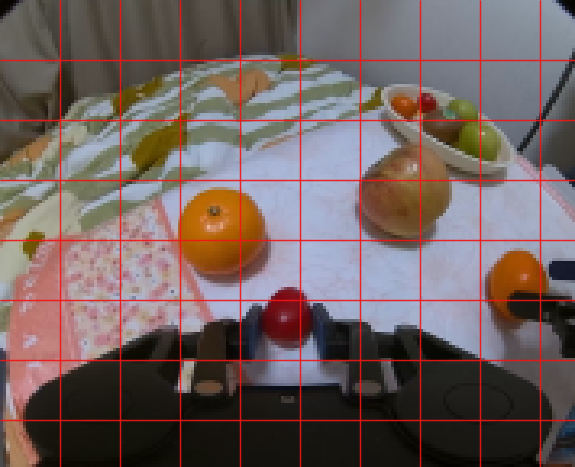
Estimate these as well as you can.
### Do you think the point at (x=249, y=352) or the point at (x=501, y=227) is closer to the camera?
point at (x=249, y=352)

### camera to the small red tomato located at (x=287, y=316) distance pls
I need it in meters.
0.139

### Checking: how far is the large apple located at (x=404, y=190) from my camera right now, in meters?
0.160

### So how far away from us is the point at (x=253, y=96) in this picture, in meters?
0.755

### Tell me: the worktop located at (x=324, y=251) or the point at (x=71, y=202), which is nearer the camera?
worktop located at (x=324, y=251)

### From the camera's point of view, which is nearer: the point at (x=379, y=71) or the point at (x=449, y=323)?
point at (x=449, y=323)

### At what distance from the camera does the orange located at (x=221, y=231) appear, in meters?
0.156

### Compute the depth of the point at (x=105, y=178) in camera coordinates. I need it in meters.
0.506

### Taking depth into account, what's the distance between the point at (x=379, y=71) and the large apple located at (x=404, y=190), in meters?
1.005

